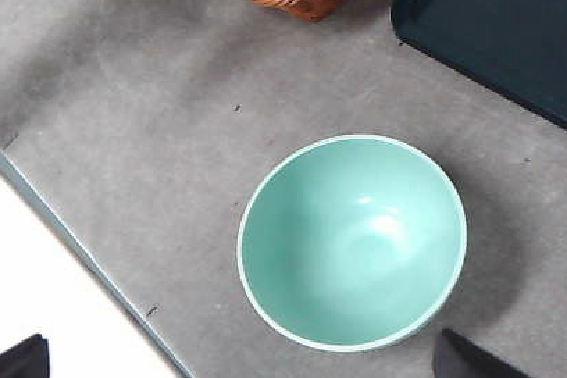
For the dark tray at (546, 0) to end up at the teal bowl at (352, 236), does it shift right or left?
left
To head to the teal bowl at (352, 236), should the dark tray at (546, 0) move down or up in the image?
down
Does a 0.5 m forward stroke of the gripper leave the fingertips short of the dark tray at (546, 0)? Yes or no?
No.
